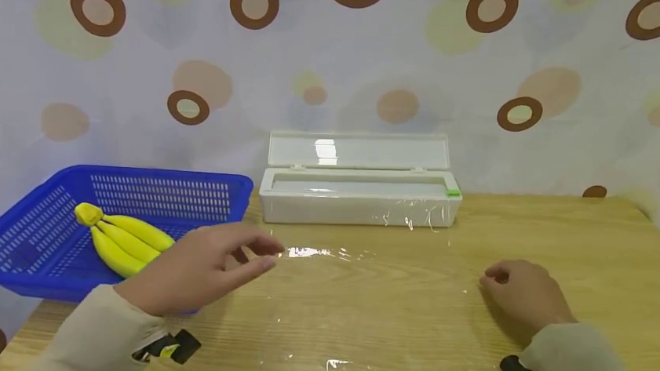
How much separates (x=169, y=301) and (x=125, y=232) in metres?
0.343

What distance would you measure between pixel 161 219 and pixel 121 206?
81 millimetres

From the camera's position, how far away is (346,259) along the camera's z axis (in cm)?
62.8

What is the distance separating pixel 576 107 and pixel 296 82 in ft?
1.585

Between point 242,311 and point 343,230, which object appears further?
point 343,230

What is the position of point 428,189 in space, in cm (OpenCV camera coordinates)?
(16.8, 0.7, 66.4)

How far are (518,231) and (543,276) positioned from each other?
0.617 feet

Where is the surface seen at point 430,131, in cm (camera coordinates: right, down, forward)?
(18.7, -11.2, 72.4)

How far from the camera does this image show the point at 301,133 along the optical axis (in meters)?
0.733

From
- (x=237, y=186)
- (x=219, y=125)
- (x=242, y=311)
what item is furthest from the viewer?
(x=219, y=125)

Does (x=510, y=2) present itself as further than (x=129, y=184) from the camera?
No

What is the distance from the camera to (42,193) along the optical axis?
2.036ft

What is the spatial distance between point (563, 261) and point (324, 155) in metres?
1.570

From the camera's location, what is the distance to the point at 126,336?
0.307 m

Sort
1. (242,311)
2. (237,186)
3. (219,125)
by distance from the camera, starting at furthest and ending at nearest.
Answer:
(219,125) > (237,186) > (242,311)

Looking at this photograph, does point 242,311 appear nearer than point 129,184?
Yes

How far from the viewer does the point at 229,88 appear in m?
0.664

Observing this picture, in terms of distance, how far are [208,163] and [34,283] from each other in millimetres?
342

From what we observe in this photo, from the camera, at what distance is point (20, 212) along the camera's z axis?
0.576m

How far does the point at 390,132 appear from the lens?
0.735 metres

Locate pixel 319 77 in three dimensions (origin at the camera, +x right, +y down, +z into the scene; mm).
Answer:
(-19, -205, 660)

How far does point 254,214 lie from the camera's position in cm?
70.4

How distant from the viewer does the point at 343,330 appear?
0.526 metres
